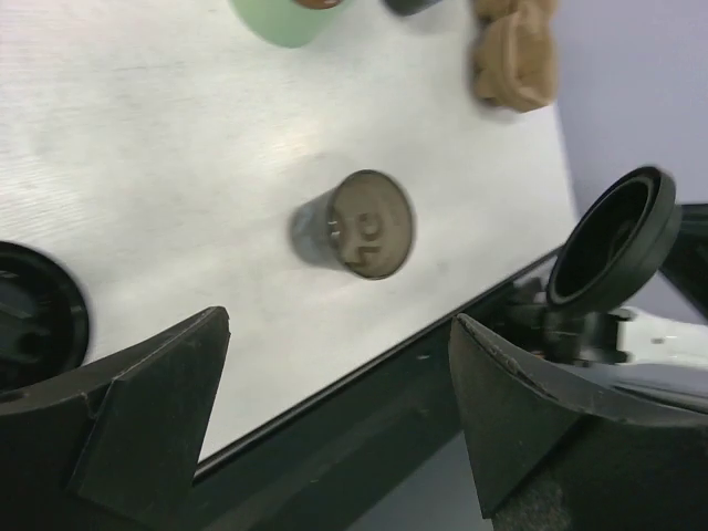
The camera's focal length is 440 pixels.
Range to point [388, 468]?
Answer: About 18.8 inches.
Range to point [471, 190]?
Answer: About 22.1 inches.
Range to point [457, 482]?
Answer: About 21.3 inches.
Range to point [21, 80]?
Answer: About 11.6 inches.
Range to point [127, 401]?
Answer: About 3.3 inches.
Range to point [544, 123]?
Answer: About 26.2 inches.
